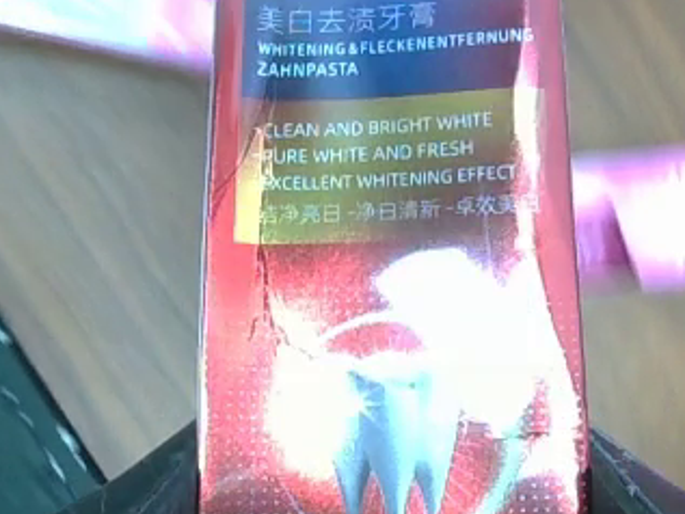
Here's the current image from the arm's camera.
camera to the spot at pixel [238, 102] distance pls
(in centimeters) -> 12.7
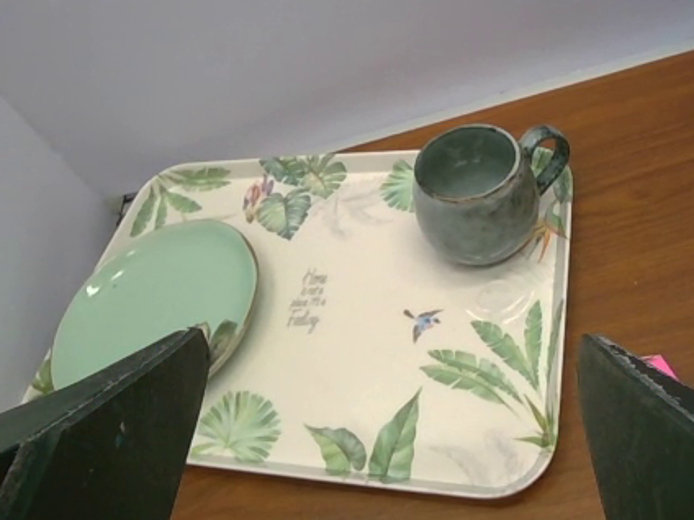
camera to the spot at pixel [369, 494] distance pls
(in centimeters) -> 43.7
